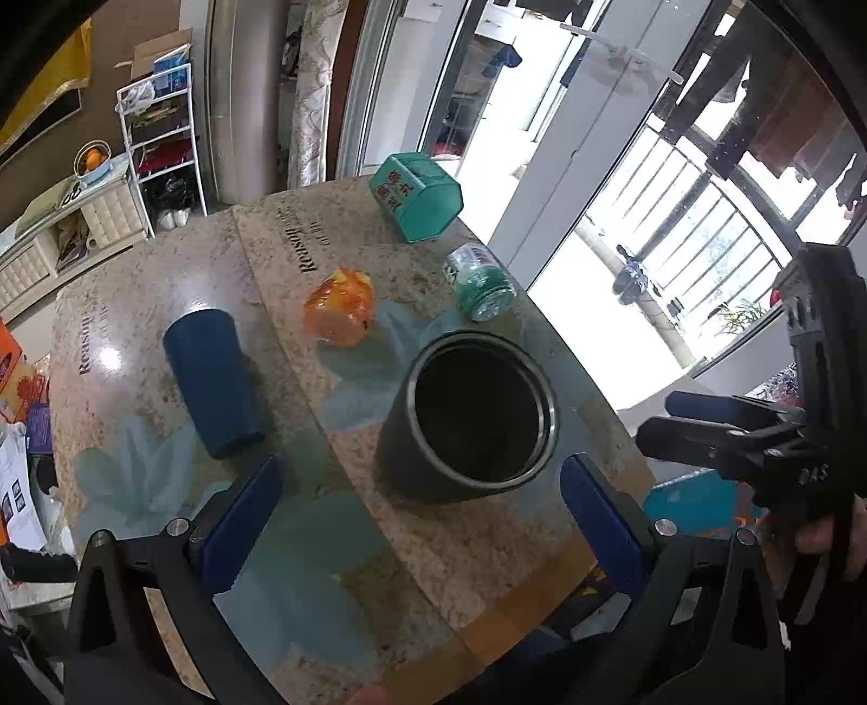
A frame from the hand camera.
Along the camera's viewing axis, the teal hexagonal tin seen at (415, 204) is 15 inches out.
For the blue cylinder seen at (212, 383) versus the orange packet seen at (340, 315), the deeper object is the orange packet.
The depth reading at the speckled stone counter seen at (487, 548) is 11 inches.
